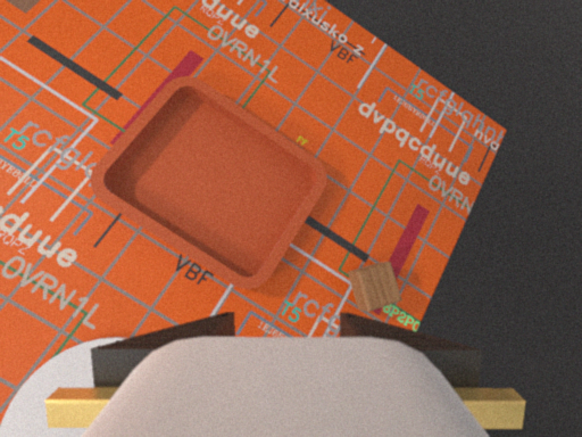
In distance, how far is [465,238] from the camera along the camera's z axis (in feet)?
3.96

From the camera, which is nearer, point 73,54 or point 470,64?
point 73,54

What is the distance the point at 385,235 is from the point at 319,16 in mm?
188

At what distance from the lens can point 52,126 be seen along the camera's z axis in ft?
0.67

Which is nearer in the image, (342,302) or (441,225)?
(342,302)

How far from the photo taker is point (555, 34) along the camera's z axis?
4.953 feet

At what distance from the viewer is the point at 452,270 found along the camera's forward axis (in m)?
1.17

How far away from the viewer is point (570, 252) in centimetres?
129.2

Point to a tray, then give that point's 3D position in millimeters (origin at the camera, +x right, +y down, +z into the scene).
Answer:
[210, 181], at (-55, -25, 214)

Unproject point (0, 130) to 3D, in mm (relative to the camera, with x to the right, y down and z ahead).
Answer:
(-183, -56, 197)

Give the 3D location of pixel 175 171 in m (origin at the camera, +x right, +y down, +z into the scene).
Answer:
(-0.078, -0.032, 0.210)

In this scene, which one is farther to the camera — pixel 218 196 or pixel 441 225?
pixel 441 225

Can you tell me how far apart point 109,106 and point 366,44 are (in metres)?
0.21

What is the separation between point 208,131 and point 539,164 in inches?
63.09

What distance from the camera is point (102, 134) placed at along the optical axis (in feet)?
0.68

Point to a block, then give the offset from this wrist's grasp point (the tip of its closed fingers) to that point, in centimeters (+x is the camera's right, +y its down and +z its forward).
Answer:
(374,286), offset (5.7, -0.1, 7.3)

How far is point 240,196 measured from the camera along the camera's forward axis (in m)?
0.22

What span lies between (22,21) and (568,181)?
1.80 meters

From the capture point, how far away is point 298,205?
0.22 meters
